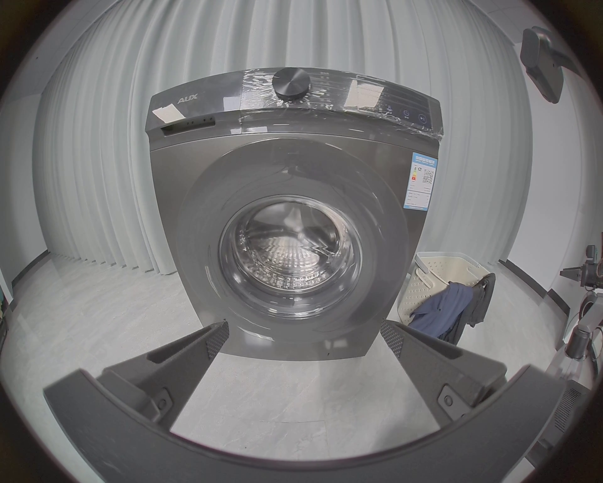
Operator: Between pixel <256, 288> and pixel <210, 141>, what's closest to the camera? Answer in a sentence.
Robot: Pixel <210, 141> sits closer.
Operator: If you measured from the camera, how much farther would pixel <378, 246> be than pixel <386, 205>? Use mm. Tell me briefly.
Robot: Around 43 mm, I think.
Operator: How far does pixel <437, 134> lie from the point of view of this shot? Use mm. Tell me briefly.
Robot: Roughly 215 mm.
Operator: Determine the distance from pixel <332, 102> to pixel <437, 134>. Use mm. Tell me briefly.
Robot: 207 mm or so.
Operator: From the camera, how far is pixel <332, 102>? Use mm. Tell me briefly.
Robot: Looks like 206 mm.
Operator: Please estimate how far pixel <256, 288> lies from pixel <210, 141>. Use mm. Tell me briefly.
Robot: About 352 mm.
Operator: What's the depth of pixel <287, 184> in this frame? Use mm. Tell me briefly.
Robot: Maybe 250 mm.
